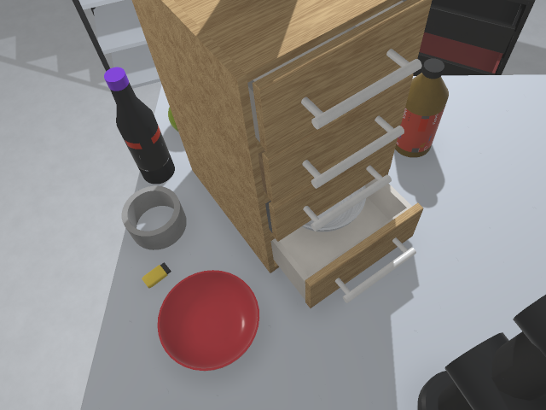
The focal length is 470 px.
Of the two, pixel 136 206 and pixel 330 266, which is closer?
pixel 330 266

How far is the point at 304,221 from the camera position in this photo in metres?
0.650

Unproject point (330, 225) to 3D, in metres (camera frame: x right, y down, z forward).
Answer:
(0.093, 0.032, 0.756)

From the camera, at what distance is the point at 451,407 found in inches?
21.36

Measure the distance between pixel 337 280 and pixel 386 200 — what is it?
6.28 inches

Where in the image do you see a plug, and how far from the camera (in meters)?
[156, 275], 0.741 meters

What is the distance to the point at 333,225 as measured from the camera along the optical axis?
75.3 cm

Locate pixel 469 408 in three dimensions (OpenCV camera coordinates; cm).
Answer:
(20.7, 21.5, 49.7)

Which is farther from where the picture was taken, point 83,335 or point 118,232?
point 118,232

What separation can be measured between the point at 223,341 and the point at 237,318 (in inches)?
1.54

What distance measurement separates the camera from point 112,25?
1.943 m

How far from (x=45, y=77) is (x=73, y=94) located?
195 millimetres

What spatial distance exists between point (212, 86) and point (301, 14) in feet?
0.357

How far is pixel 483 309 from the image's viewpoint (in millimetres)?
689

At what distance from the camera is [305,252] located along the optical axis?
742 millimetres

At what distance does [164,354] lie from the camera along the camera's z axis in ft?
2.242

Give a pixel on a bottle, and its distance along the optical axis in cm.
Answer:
[139,130], 72.6 cm

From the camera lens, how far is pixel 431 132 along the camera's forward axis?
2.586 feet

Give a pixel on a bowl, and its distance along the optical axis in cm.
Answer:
(208,320), 70.2 cm

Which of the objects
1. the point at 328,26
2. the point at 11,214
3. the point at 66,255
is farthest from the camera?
the point at 11,214
